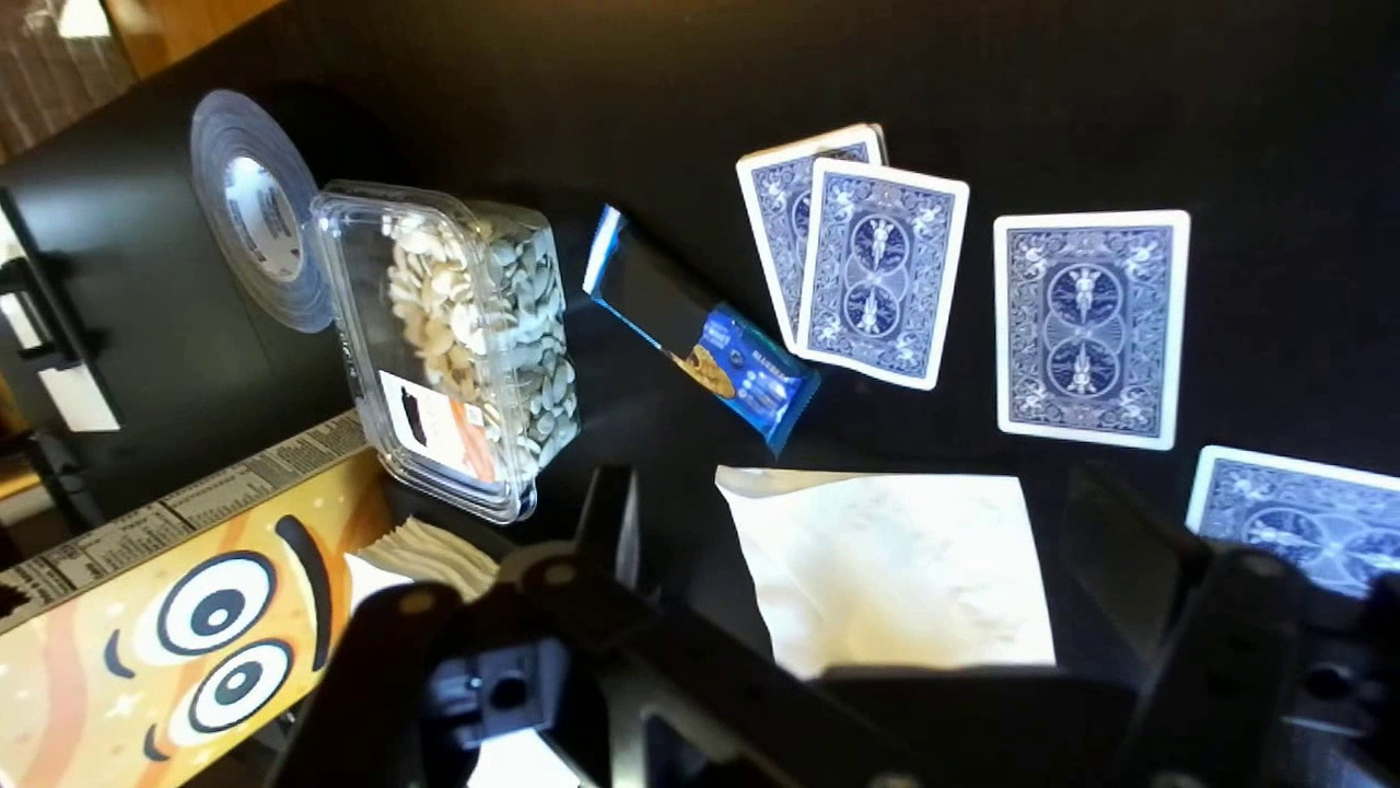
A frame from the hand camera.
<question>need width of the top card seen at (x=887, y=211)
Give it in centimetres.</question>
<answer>6.1 centimetres</answer>
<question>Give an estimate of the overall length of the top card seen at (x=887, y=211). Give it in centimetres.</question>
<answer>8.7 centimetres</answer>
